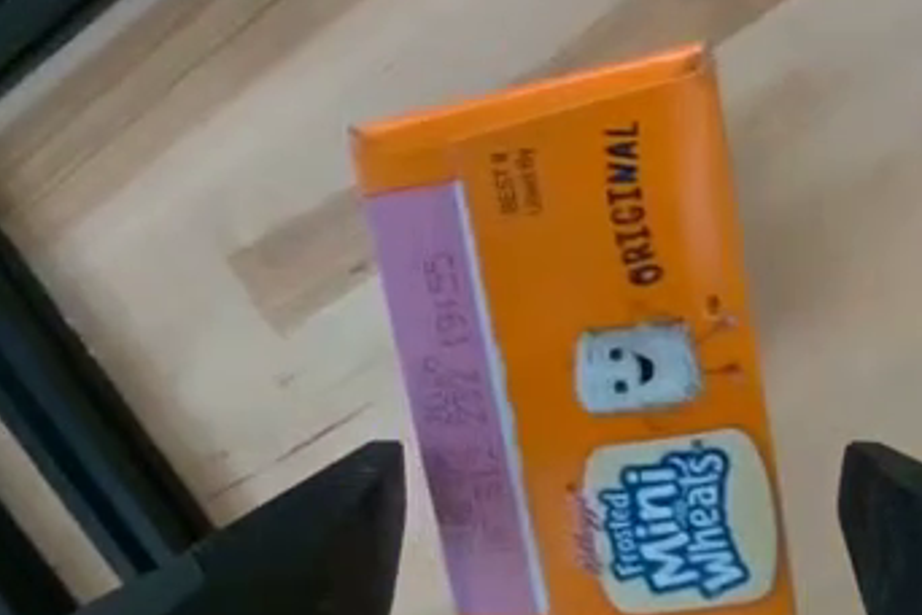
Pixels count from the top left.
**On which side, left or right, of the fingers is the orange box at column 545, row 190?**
Confirmed: left.

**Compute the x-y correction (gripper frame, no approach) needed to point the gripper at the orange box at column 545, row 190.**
It's 0.4 inches left and 1.4 inches up.

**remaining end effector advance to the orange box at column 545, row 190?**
Around 0.3 inches forward.

